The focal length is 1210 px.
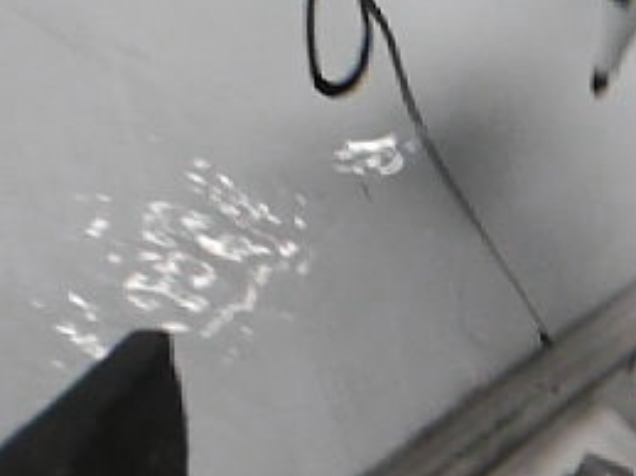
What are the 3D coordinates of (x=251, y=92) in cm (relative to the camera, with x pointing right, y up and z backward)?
(-1.6, 3.5, -29.1)

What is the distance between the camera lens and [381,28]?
32.1cm

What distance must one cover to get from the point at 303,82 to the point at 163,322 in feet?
0.23

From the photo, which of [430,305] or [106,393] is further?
[430,305]

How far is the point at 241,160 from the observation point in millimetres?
286

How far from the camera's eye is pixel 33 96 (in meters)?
0.26

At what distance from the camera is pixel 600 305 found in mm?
372

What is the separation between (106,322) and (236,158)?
49mm

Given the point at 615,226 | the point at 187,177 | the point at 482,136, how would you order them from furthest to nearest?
the point at 615,226, the point at 482,136, the point at 187,177

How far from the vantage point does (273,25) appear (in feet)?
0.97

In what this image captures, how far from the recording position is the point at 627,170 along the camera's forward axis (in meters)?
0.39

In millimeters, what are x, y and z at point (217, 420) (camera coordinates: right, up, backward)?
(-21, -39, -276)

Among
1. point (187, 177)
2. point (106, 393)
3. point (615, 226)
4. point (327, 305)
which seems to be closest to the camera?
point (106, 393)

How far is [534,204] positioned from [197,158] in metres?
0.12

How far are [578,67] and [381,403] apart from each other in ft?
0.44

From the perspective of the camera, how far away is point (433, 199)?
32.7 centimetres

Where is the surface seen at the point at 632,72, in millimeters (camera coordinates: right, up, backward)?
(106, 55, -399)

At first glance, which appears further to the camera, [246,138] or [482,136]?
[482,136]

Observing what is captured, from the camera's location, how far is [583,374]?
35.9 centimetres

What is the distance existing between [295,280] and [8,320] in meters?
0.07

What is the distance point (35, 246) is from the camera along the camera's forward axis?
0.830ft

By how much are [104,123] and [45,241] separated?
0.092ft

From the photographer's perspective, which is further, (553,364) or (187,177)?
(553,364)
